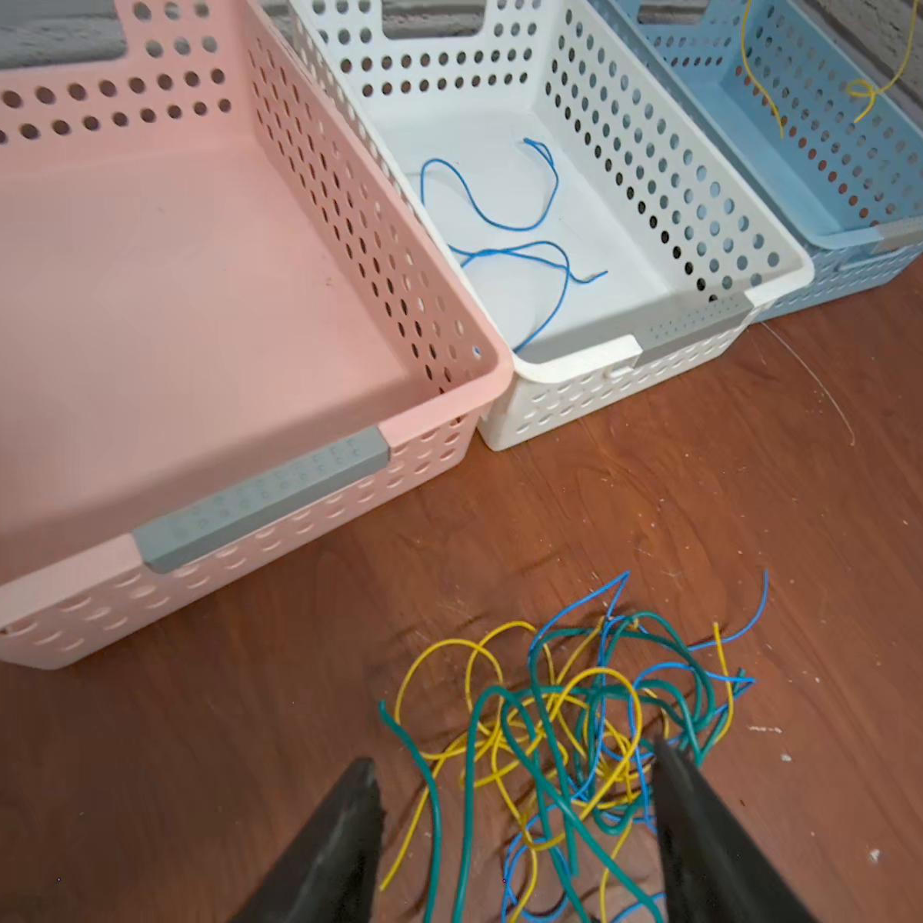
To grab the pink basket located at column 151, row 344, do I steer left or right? left
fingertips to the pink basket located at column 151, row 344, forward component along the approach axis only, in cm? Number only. 20.5
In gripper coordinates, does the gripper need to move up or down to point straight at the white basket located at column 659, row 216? up
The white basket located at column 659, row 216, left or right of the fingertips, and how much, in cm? right: 9.8
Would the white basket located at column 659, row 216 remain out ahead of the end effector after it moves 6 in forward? Yep
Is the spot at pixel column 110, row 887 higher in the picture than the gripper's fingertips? Nope
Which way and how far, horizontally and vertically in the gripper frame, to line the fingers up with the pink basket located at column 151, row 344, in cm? left: 19.2; up: 2.3
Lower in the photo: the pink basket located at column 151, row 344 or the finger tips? The finger tips
